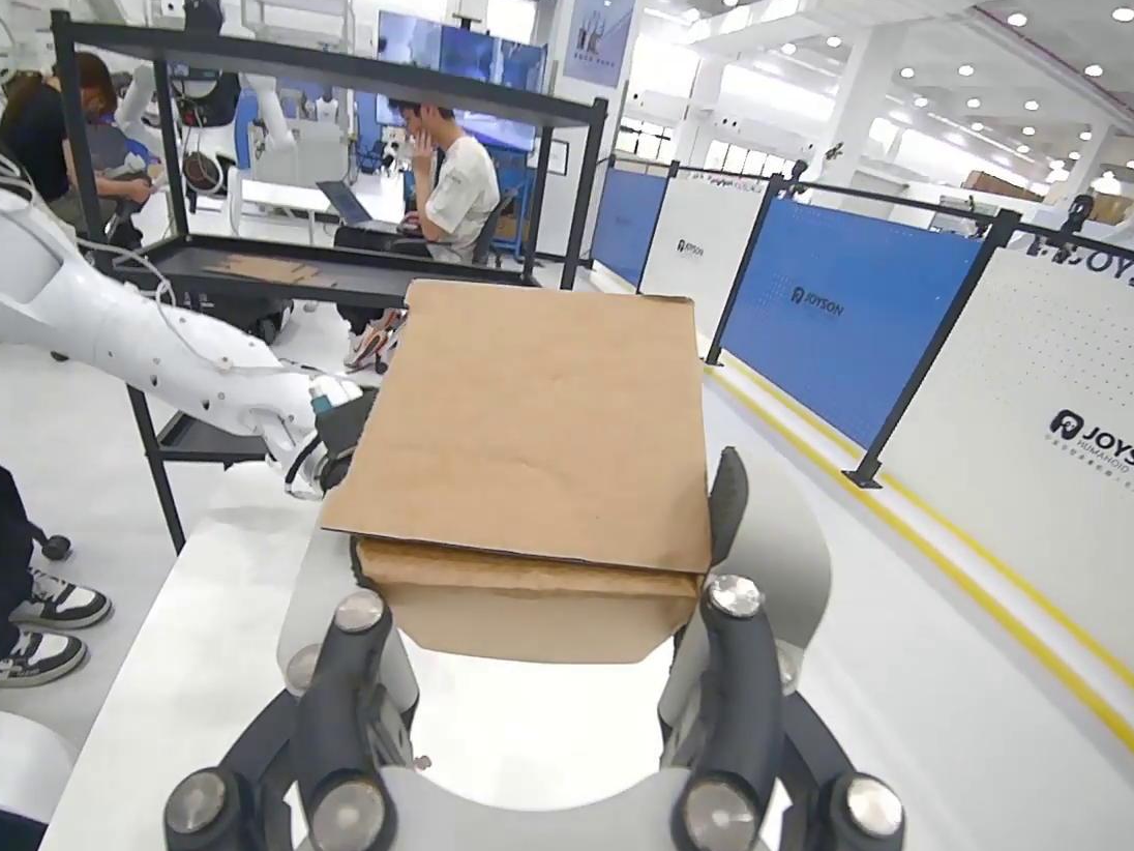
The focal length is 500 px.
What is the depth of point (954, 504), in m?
1.836
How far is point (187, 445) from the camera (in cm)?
96.3
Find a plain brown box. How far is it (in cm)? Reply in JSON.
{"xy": [523, 497], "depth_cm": 9.9}
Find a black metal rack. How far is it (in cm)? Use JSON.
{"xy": [352, 276], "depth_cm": 97.4}
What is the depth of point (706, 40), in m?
4.562
